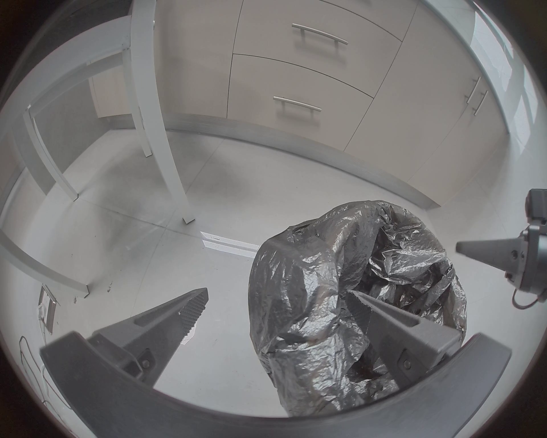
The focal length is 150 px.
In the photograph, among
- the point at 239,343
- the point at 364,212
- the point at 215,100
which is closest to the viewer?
the point at 364,212

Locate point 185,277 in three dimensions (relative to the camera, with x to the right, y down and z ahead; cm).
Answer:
(-18.4, 12.2, 26.9)

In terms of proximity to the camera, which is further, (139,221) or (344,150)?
(344,150)

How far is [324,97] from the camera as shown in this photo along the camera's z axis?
1.203 ft

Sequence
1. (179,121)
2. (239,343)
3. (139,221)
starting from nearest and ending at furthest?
1. (239,343)
2. (139,221)
3. (179,121)

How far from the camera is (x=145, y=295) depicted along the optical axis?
222 millimetres

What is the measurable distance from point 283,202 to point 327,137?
11.95 inches

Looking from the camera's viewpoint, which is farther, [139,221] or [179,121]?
[179,121]

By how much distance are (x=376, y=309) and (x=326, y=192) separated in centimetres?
50.6

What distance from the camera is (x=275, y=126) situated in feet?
1.57

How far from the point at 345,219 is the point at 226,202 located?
0.35 m

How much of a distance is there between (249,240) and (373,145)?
0.57 metres

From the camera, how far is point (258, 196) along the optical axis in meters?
0.44

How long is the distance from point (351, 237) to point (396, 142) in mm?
614

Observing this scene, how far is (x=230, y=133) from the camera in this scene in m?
0.57

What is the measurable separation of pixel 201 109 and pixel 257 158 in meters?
0.29

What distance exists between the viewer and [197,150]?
19.73 inches

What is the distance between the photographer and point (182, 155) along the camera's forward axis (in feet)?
1.54

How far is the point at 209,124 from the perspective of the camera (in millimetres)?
524

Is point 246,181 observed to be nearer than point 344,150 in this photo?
Yes

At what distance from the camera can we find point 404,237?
130 mm

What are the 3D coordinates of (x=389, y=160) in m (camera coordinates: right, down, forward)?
(0.488, -0.247, 0.491)

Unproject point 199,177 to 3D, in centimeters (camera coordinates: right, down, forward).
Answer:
(-23.3, -13.1, 42.6)
